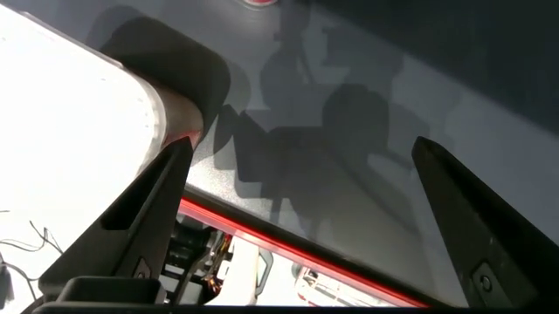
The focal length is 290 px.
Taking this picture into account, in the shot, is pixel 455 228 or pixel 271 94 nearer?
pixel 455 228

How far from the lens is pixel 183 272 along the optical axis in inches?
33.39

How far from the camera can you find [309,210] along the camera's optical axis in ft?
0.700

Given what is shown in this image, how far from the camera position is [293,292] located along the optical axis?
1.131 m

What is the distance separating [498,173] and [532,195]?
1.16 inches

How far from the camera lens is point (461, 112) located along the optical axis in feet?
0.577

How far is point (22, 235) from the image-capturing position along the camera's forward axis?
106.5cm

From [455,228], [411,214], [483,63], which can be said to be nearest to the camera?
[455,228]

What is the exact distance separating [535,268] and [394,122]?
0.416 feet

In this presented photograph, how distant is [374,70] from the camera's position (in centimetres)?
17.3

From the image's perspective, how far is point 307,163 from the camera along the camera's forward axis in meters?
0.201

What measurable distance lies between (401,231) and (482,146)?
0.265ft

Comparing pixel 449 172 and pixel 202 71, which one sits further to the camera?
pixel 202 71

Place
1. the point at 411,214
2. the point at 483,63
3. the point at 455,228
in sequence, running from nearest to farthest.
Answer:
the point at 455,228 < the point at 483,63 < the point at 411,214

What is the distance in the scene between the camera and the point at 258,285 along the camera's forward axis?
99.4 centimetres

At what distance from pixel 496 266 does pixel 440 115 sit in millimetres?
124

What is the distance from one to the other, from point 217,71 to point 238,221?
110mm

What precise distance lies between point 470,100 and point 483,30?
0.135 feet

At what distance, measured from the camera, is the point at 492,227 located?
0.257ft

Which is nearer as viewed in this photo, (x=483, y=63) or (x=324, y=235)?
(x=483, y=63)

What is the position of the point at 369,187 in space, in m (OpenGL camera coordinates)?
(0.064, -0.023, -0.204)

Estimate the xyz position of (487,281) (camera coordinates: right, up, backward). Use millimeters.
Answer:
(57, -35, -78)

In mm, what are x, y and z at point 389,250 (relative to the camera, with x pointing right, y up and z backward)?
(85, -74, -223)
